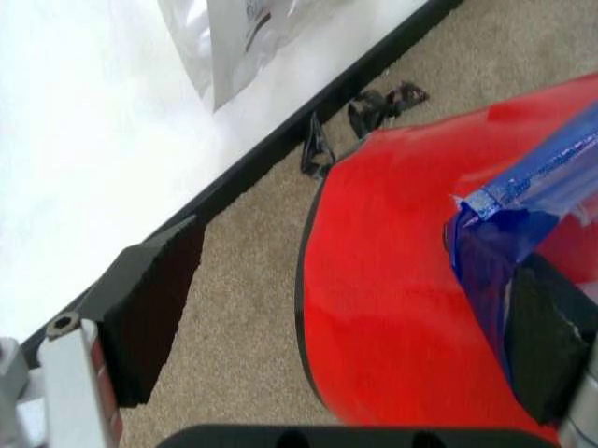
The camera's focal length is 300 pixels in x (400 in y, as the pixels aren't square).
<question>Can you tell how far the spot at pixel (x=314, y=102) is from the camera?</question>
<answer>approx. 45.0 cm</answer>
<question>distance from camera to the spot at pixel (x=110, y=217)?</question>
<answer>approx. 34.9 cm</answer>
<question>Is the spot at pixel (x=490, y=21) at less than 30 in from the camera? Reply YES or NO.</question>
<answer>YES</answer>
